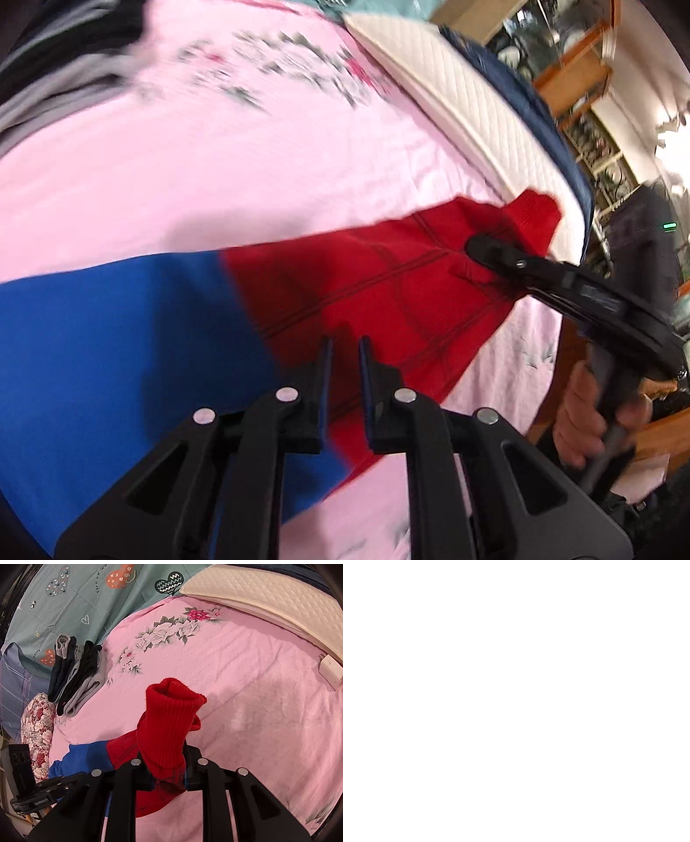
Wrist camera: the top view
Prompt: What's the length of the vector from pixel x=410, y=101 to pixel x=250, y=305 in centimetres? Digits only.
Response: 49.5

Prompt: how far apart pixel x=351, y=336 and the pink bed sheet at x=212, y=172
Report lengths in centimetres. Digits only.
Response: 15.7

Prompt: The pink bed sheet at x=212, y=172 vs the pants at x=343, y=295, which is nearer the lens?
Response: pants

